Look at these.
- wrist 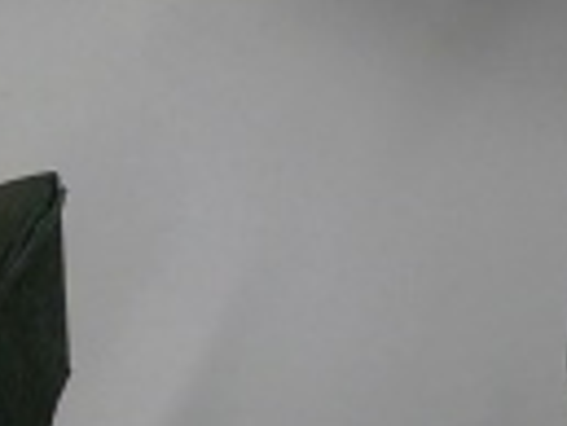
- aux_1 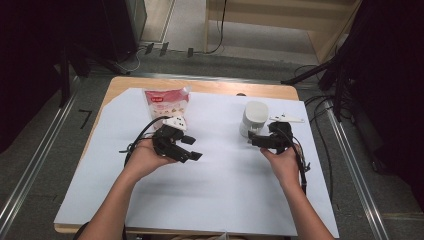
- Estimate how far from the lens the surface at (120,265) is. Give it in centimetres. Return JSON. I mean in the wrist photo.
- {"result_cm": 20.2}
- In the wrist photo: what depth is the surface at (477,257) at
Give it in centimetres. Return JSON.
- {"result_cm": 22.6}
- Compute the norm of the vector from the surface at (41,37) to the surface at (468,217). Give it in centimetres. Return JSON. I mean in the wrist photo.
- {"result_cm": 11.0}
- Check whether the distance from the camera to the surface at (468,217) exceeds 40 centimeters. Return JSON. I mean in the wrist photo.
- {"result": false}
